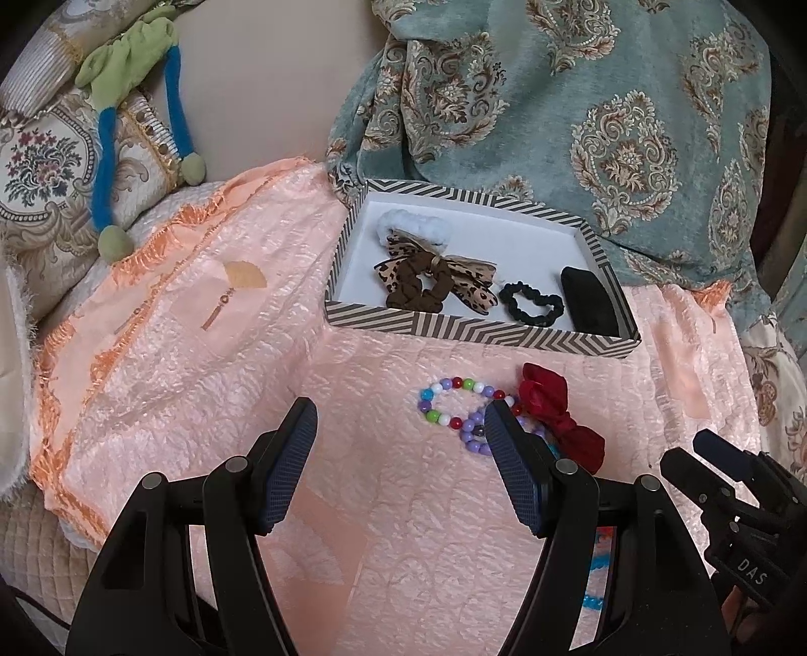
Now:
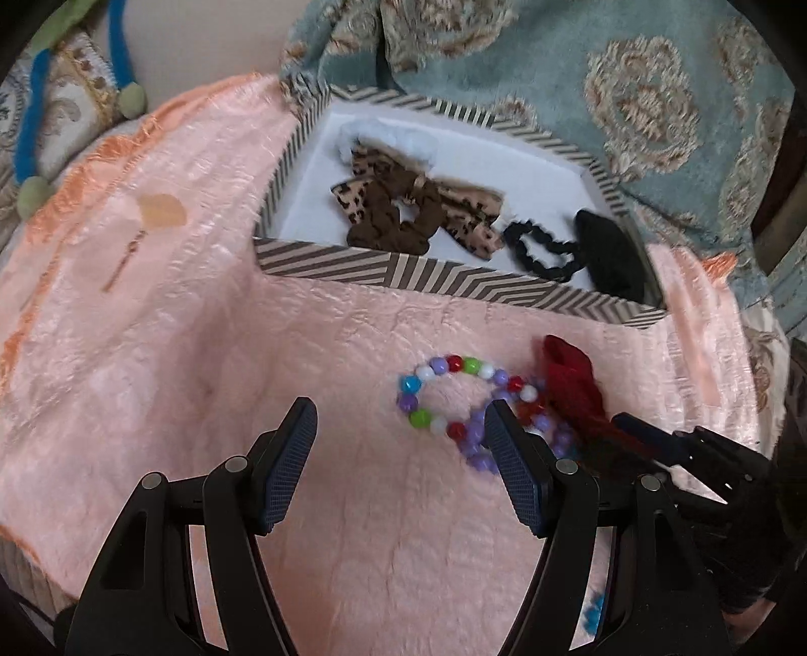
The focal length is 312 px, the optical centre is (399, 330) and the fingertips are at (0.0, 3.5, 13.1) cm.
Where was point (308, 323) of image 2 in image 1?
[361, 357]
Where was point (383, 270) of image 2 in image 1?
[410, 323]
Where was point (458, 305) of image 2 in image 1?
[463, 346]
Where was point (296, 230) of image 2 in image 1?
[351, 295]
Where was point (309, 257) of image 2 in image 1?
[361, 314]
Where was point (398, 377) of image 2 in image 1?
[419, 391]
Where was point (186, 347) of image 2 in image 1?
[282, 367]
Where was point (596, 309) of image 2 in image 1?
[571, 343]
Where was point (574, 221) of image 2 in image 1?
[560, 276]
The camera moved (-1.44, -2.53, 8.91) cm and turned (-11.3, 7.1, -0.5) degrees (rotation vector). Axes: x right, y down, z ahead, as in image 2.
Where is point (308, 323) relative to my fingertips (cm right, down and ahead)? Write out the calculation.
In image 1: (361, 357)
Lens distortion: small
Without the rotation = (361, 357) rotated by (11.3, -7.1, 0.5) degrees = (321, 295)
Parallax in y = 295 - 323 = -28 px
Pixels from centre = 295 - 330 = -35 px
Depth = (focal length * move down - pixels from centre * move ahead) / parallax = (312 * (-2.53) - (-35) * 8.91) / (-28) = (-789.36 - (-311.85)) / (-28) = -477.51 / (-28) = 17.1 cm
Right of the camera = (x - centre x) * depth / focal length = (308 - 399) * 17.1 / 312 = -5.0 cm
Down from the camera = (y - centre y) * depth / focal length = (323 - 330) * 17.1 / 312 = -0.4 cm
From the fingertips = (right, down, depth) - fingertips = (-5.0, -0.4, 17.1) - (0.0, 3.5, 13.1) = (-5.0, -3.9, 4.0) cm
Between the fingers? no
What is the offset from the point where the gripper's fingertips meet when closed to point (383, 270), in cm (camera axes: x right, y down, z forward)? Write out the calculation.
In image 1: (410, 323)
Lens distortion: small
Without the rotation = (410, 323) rotated by (11.3, -7.1, 0.5) degrees = (371, 260)
Parallax in x = 371 - 383 = -12 px
Pixels from centre = 371 - 399 = -28 px
Depth = (focal length * move right - pixels from centre * move ahead) / parallax = (312 * (-1.44) - (-28) * 8.91) / (-12) = (-449.28 - (-249.48)) / (-12) = -199.8 / (-12) = 16.7 cm
Right of the camera = (x - centre x) * depth / focal length = (383 - 399) * 16.7 / 312 = -0.9 cm
Down from the camera = (y - centre y) * depth / focal length = (270 - 330) * 16.7 / 312 = -3.2 cm
From the fingertips = (right, down, depth) - fingertips = (-0.9, -3.2, 16.7) - (0.0, 3.5, 13.1) = (-0.9, -6.7, 3.6) cm
Between the fingers? no
